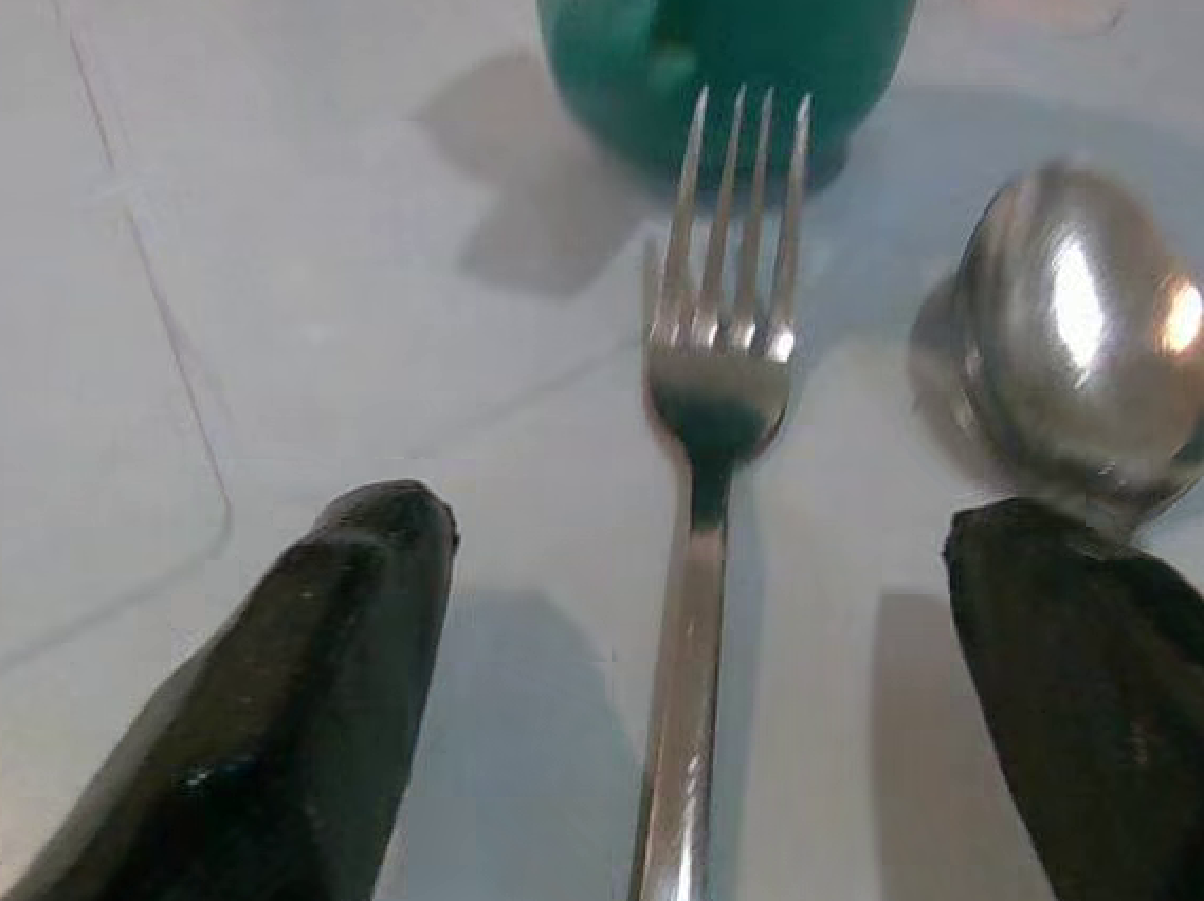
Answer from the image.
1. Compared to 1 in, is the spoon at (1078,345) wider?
Yes
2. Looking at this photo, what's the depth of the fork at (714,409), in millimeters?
136 mm
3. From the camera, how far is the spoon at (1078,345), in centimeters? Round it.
12 cm
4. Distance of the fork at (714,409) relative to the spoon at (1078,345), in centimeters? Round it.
5 cm
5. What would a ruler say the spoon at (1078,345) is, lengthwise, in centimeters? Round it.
5 cm
